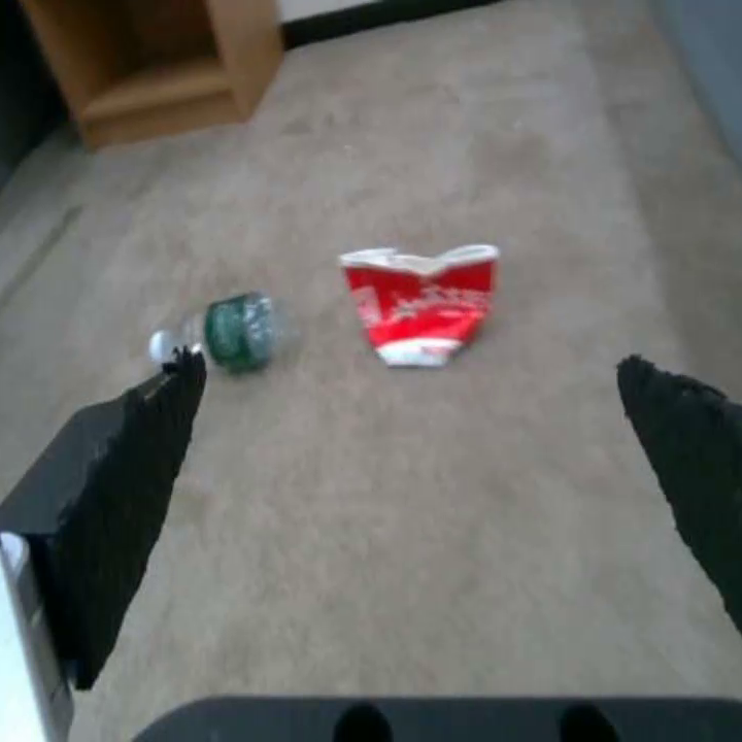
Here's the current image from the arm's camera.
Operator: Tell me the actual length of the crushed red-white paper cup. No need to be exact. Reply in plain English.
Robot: In real life, the crushed red-white paper cup is about 145 mm long.
